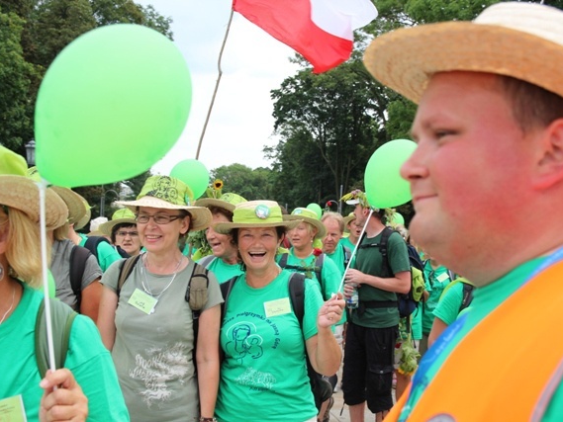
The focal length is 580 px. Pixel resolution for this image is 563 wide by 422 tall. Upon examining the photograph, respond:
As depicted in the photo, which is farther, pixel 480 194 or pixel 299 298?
pixel 299 298

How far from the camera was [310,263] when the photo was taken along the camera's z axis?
17.8 feet

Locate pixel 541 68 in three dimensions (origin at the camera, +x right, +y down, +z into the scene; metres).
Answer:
(0.49, -0.27, 1.09)

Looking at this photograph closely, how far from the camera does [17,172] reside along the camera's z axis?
2.05m

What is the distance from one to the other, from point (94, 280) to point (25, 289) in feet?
6.92

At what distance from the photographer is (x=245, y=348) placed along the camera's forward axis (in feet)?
11.4

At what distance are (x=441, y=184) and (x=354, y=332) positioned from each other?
489 cm

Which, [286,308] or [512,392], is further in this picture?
[286,308]

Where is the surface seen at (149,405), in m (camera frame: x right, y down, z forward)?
(-0.75, 1.11, 3.31)

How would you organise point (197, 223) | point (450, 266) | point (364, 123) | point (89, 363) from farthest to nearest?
point (364, 123)
point (197, 223)
point (89, 363)
point (450, 266)

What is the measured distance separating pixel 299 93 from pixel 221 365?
40741 mm

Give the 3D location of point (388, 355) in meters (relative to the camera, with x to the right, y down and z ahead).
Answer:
(1.04, 1.40, 5.64)

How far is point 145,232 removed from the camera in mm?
3726

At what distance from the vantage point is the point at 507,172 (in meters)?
1.07

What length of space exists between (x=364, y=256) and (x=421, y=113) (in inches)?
184

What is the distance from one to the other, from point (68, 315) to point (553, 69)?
1.66 meters

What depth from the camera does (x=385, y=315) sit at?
224 inches

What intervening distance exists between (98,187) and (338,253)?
30.6 metres

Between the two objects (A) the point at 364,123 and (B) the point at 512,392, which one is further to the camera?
(A) the point at 364,123

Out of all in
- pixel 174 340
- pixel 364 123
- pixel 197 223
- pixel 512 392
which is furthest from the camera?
pixel 364 123

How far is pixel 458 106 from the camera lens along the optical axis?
1161 mm

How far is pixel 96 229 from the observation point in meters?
8.81

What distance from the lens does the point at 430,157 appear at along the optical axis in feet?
3.83
